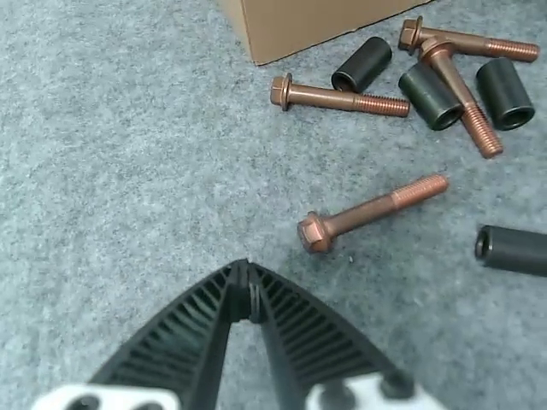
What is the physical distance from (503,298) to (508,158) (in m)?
0.072

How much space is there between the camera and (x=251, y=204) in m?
0.196

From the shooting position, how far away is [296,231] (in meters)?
0.187

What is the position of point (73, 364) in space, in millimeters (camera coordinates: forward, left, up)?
(170, 88, -70)

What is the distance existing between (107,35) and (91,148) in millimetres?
98

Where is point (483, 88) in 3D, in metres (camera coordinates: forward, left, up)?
(0.204, -0.111, 0.061)

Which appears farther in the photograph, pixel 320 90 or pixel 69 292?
pixel 320 90

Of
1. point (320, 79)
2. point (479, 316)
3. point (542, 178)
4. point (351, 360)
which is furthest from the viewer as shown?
point (320, 79)

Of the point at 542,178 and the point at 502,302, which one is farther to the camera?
the point at 542,178

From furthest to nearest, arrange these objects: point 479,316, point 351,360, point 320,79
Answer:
point 320,79 > point 479,316 > point 351,360

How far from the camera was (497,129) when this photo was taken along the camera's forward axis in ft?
0.655

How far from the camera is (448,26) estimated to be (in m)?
0.238

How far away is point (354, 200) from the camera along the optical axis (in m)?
0.191

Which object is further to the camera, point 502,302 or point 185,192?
point 185,192

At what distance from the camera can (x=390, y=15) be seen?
0.246m

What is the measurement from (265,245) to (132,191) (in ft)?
0.263

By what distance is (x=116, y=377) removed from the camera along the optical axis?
8.1 cm

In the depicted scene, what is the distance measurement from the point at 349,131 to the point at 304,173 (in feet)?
0.118

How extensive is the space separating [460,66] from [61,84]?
24.7cm

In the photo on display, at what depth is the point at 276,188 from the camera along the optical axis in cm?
19.9

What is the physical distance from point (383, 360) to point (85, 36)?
28.9 centimetres

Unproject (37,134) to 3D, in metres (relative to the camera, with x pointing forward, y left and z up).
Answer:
(0.235, 0.143, 0.043)

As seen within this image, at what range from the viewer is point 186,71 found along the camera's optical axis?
0.807 feet
